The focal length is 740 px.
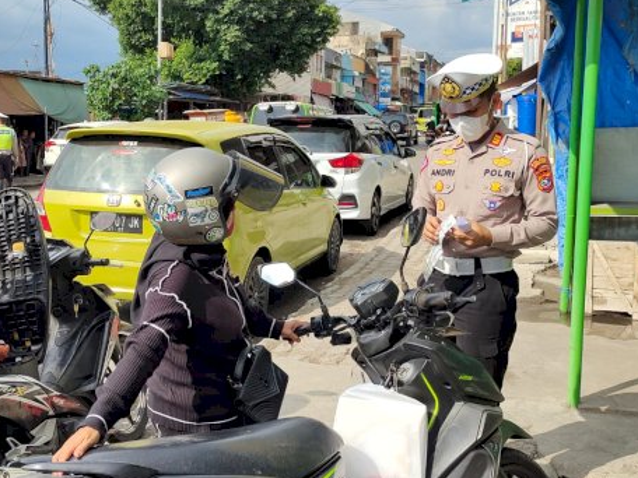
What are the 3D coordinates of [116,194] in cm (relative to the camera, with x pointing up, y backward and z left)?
(34, -557, 154)

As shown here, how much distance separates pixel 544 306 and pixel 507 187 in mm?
3956

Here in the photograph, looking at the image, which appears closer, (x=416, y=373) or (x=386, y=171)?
(x=416, y=373)

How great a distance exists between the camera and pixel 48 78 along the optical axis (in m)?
23.2

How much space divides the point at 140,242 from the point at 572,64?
3.94 m

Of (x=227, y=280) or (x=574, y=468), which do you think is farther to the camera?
(x=574, y=468)

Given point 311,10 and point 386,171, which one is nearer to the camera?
point 386,171

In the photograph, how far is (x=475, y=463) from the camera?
7.78 feet

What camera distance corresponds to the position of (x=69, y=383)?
352 centimetres

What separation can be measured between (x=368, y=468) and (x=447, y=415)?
37 centimetres

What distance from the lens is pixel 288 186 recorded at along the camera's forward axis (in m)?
7.38

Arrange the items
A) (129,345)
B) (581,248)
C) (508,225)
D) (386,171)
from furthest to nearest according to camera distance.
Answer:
1. (386,171)
2. (581,248)
3. (508,225)
4. (129,345)

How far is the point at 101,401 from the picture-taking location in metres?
1.91

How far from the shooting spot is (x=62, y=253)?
386 cm

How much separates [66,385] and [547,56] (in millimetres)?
4960

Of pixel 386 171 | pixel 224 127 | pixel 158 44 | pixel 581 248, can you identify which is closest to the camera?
pixel 581 248

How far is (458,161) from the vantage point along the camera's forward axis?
11.6 feet

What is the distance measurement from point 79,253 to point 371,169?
7.29 metres

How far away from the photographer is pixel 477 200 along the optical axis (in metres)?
3.45

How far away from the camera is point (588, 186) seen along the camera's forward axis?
4.56 metres

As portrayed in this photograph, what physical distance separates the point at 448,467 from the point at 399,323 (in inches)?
18.2

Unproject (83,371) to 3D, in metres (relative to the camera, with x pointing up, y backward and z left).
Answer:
(-0.66, -3.63, 1.18)

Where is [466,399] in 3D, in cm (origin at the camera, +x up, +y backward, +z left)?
(-52, -243, -47)
